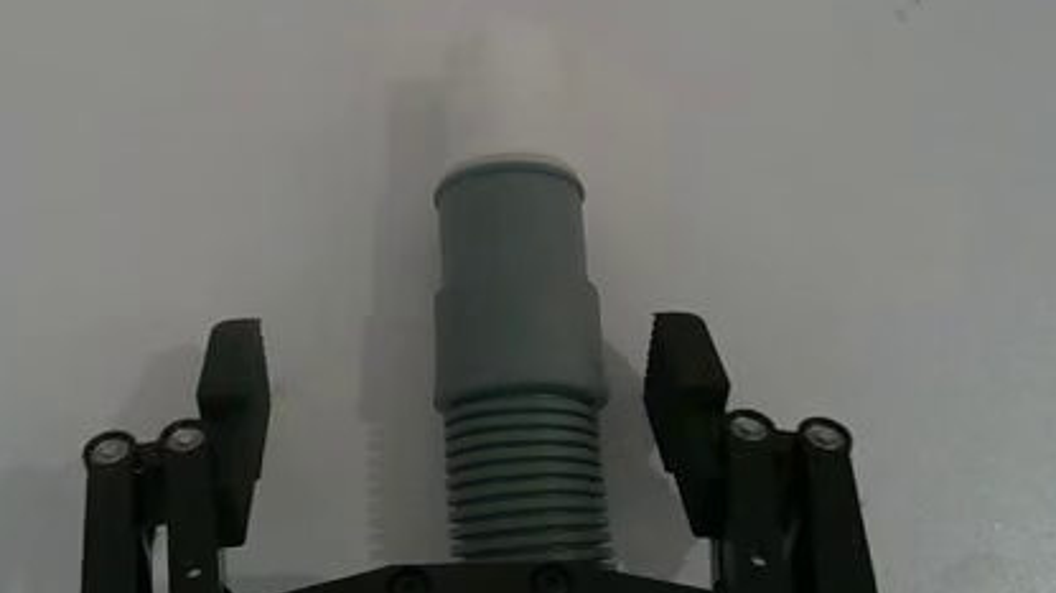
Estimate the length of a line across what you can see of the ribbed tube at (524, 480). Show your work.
Actual size ≈ 2.3 cm
Edges: (448, 485), (600, 476)
Apparent size = √((600 - 448)² + (485 - 476)²) = 152 px
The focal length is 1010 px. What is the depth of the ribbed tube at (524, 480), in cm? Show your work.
Distance = focal length · actual size / apparent size = 1010 · 2.3 / 152 = 15.3 cm
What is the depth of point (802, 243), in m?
0.184
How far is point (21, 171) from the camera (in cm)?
19.9
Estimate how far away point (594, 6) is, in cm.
20.8
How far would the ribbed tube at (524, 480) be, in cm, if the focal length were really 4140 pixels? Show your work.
Distance = focal length · actual size / apparent size = 4140 · 2.3 / 152 = 62.6 cm
